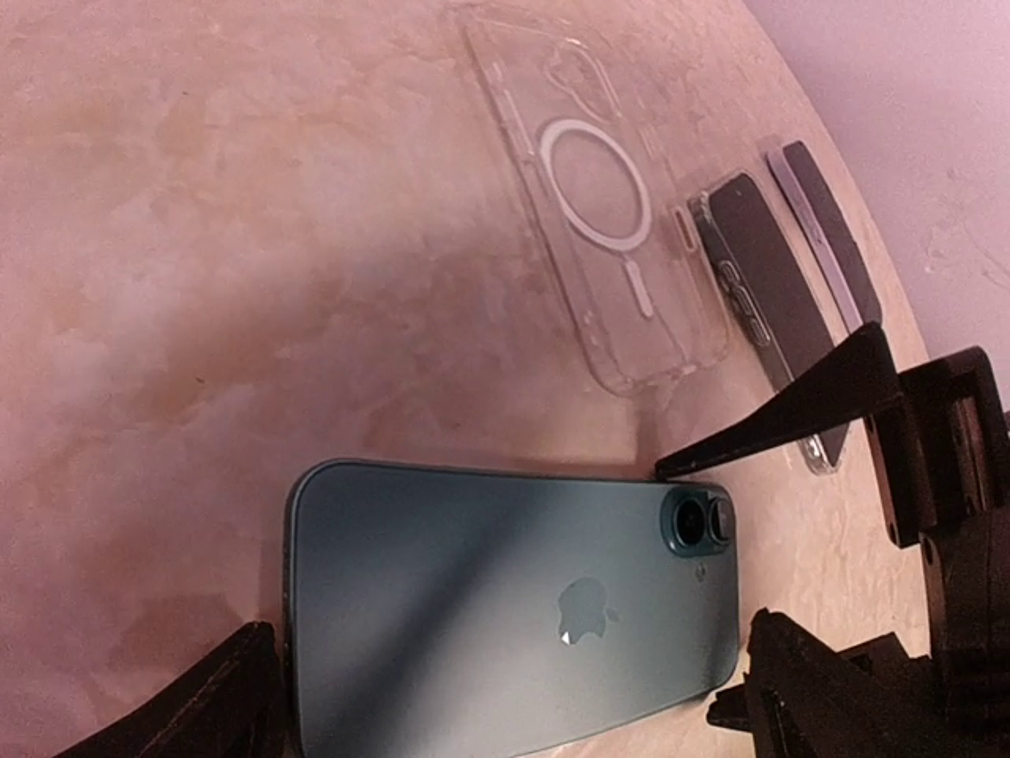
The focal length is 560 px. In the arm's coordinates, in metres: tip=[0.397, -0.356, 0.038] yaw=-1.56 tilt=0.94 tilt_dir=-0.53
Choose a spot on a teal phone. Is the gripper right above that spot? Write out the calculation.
Teal phone: pixel (505, 610)
Going straight down, the gripper lands at: (454, 641)
Error right in the picture ≈ 0.014 m
Error up in the picture ≈ 0.006 m
Picture right, in the arm's axes = (cos(yaw), sin(yaw)) = (cos(-1.56), sin(-1.56)) = (0.011, -1.000)
Picture up, in the arm's axes = (-sin(yaw), cos(yaw)) = (1.000, 0.011)
Move = error right * picture right + error up * picture up = 0.014 * (0.011, -1.000) + 0.006 * (1.000, 0.011) = (0.006, -0.014) m
New position = tip + move = (0.397, -0.356) + (0.006, -0.014) = (0.403, -0.370) m
Length of the move = sqrt(0.006^2 + (-0.014)^2) = 0.015 m
Lined up (within 0.02 m)? 0.015 < 0.02, so yes
